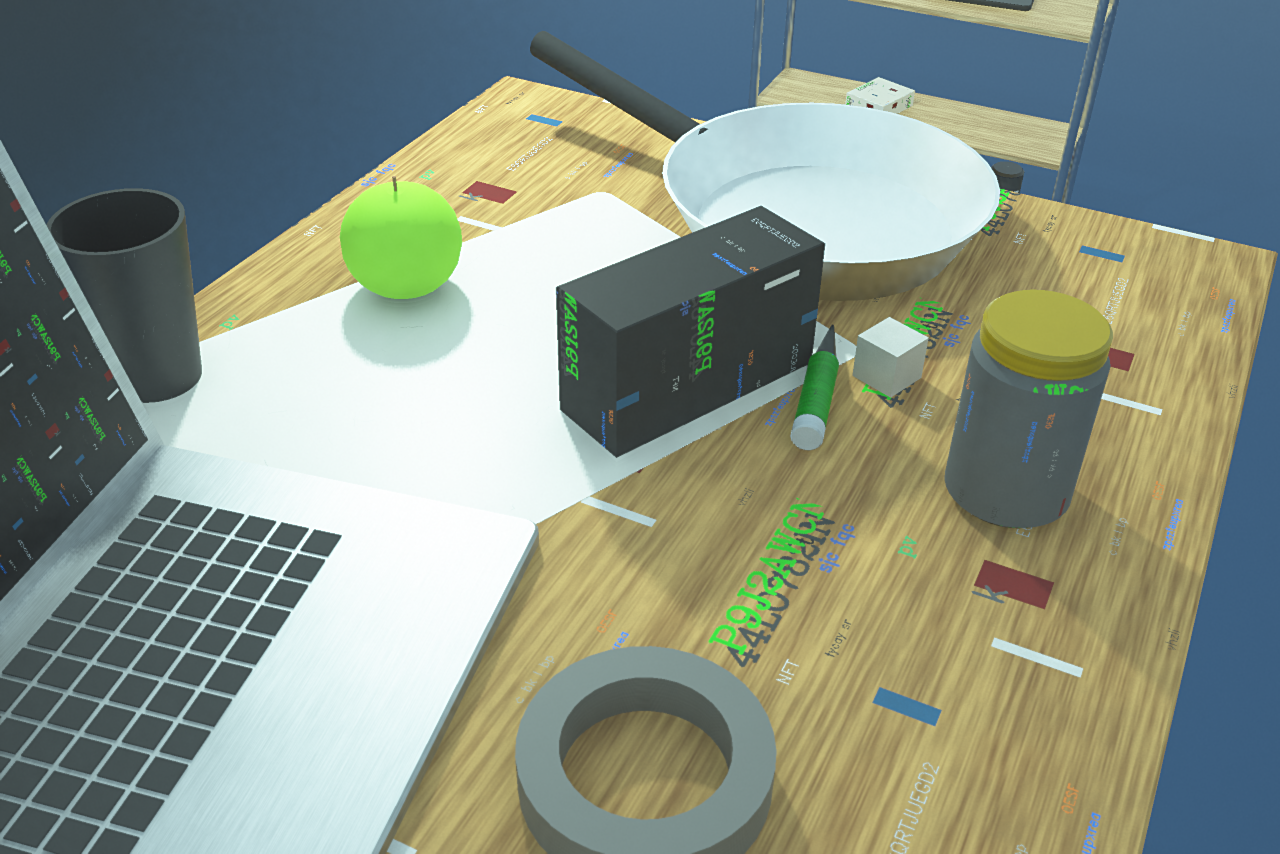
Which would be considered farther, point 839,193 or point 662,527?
point 839,193

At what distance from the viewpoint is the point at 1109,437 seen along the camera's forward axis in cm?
77.9

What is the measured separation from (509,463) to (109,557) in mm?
219

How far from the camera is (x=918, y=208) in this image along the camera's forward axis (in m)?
0.98

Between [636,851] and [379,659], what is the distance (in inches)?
6.51

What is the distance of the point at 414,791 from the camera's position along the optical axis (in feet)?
1.88

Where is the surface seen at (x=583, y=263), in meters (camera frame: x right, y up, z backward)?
(-0.040, 0.116, -0.924)

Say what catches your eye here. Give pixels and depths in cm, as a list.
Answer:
- jar (1028, 407): 65.8 cm
- marker (816, 395): 77.6 cm

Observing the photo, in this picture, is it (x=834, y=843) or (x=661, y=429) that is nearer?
(x=834, y=843)

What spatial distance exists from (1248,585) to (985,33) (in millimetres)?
1714

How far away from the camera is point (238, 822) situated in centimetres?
55.0

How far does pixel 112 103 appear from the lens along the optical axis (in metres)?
2.58

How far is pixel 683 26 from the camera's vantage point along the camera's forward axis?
292.7 cm

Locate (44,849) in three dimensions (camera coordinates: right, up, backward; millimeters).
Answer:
(-245, -174, -538)

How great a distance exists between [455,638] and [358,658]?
0.153 ft

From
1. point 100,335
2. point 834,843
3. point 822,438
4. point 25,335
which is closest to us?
point 834,843

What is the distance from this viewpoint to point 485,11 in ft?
9.78

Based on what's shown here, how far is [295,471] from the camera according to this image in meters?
0.74
